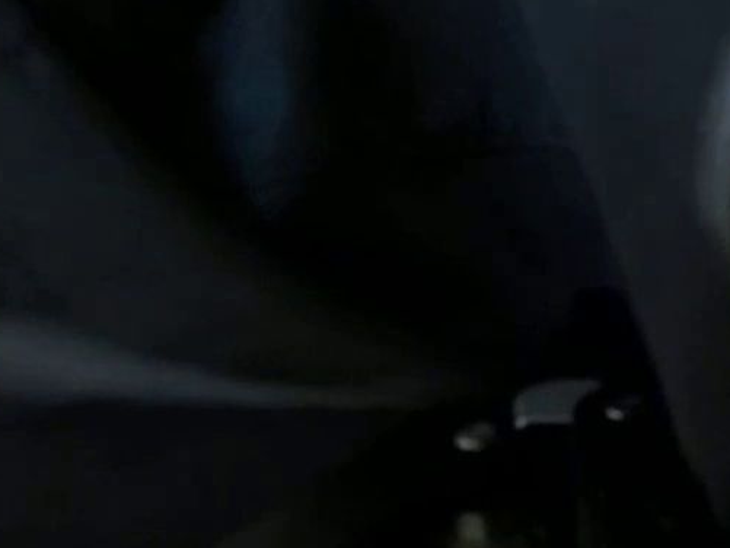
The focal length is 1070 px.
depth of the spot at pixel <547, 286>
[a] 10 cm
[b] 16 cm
b
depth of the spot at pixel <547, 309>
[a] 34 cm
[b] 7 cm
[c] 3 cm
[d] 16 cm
d
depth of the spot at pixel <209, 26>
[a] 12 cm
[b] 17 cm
b
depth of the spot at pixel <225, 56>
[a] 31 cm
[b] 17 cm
b
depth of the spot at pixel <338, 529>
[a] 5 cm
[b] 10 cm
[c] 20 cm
b
